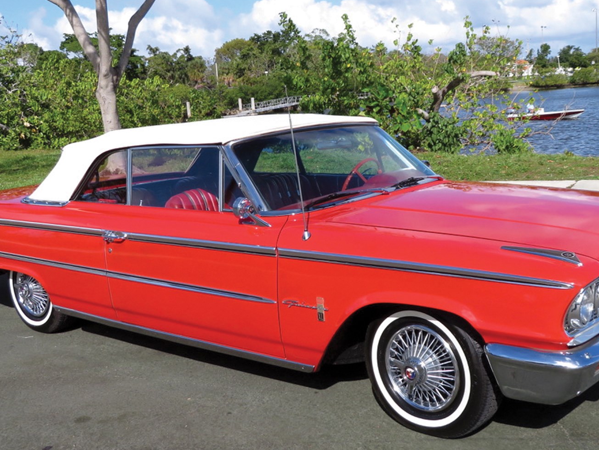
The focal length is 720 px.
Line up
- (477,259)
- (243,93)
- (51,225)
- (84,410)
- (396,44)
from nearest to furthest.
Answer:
(477,259) → (84,410) → (51,225) → (396,44) → (243,93)

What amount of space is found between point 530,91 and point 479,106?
1.10 meters

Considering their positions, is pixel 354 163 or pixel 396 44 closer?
pixel 354 163

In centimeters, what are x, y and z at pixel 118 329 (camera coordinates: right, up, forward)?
(-138, -80, 559)

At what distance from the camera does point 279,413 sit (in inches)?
155

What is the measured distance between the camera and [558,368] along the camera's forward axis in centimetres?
297

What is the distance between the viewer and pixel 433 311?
11.0 ft

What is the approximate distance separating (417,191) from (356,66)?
35.3ft

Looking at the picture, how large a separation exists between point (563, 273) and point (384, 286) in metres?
0.85

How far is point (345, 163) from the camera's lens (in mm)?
4564

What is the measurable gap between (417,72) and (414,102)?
4.91 ft

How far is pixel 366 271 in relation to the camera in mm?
3495

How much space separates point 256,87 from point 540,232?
169 feet

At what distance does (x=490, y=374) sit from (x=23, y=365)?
3.23 metres

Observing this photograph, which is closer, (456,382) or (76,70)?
(456,382)

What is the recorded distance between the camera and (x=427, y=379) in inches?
137

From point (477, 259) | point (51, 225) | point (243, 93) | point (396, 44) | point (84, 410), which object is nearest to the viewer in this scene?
point (477, 259)

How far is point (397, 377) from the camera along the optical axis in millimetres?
3623

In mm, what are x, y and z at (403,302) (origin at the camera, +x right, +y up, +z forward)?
(488, -363, 3361)

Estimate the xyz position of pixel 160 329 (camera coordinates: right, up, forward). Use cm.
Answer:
(-87, -65, 456)

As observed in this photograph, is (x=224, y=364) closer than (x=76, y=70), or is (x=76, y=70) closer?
(x=224, y=364)

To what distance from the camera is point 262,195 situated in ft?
13.5

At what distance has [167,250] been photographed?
4338 millimetres
